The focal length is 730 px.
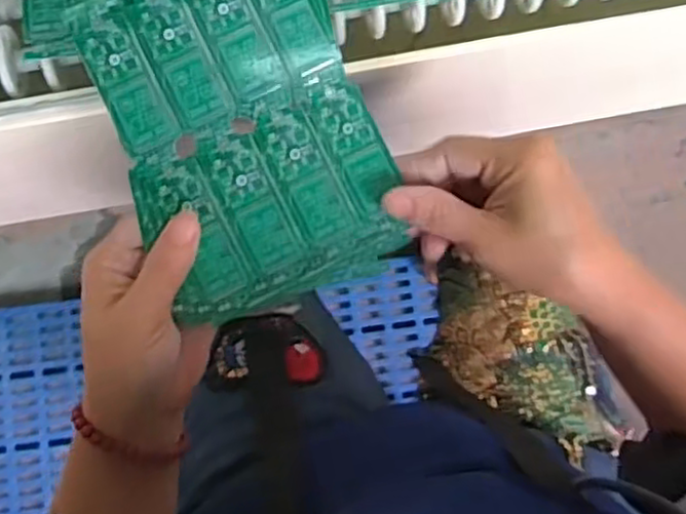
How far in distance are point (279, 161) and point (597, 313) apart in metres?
0.171

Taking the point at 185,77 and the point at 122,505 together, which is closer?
the point at 185,77

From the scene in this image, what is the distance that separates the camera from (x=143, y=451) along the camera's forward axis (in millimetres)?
391

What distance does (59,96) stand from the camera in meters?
0.405

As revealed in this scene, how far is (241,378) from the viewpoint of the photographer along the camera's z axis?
2.023ft

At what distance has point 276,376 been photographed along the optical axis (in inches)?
24.06

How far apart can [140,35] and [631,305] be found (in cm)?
27.6

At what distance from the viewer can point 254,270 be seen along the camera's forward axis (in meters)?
0.367

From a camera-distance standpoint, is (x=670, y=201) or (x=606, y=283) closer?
(x=606, y=283)

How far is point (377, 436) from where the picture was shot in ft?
1.762

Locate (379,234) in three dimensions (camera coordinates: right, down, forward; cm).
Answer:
(1.8, -1.3, 37.5)

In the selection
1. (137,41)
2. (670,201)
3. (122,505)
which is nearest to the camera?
(137,41)

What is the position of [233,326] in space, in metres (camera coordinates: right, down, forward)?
(-0.099, 0.061, 0.661)

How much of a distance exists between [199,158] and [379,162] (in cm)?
9.2

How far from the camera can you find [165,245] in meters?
0.352

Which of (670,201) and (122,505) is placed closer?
(122,505)

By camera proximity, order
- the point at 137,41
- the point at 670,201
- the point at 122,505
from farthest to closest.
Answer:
the point at 670,201 > the point at 122,505 > the point at 137,41

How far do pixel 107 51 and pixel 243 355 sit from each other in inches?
13.24

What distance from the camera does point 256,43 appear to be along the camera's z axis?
36.1cm

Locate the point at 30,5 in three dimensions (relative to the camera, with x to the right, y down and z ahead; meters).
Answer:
(-0.177, -0.142, 0.390)

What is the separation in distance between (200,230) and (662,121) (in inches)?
50.61

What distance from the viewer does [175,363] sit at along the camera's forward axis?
37.1 cm

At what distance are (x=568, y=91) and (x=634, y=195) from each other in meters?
0.612
